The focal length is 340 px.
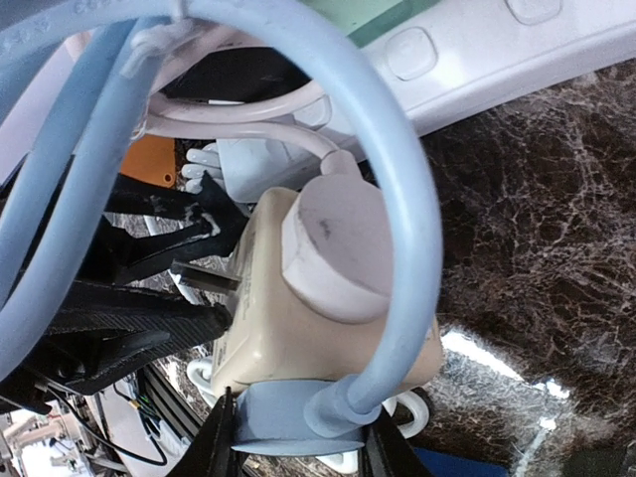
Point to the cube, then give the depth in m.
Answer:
[299, 318], 0.074 m

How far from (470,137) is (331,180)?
2.53 inches

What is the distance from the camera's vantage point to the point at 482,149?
10.8 centimetres

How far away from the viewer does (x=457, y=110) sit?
0.325ft

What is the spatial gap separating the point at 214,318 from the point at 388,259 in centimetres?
5.0

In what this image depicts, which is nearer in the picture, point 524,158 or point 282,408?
point 282,408

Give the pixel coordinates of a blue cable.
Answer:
(397,199)

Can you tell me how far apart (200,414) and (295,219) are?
0.279 metres

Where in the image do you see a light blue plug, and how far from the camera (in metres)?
(289, 418), 0.071 metres

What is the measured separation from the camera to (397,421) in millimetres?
75

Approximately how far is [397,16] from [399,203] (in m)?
0.076

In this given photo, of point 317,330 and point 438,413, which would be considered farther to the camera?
point 438,413

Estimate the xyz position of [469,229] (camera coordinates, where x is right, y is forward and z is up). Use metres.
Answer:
(0.059, 0.115, 0.004)

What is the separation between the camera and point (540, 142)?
0.309 ft

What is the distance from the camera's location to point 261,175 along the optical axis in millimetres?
141

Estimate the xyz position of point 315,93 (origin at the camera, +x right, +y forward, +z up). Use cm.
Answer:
(0.2, 9.7, 4.4)

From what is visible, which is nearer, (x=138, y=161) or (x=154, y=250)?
(x=154, y=250)

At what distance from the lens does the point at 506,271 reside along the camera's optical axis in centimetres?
10.7

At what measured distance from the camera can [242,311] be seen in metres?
0.083

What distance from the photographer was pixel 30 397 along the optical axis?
9.1cm
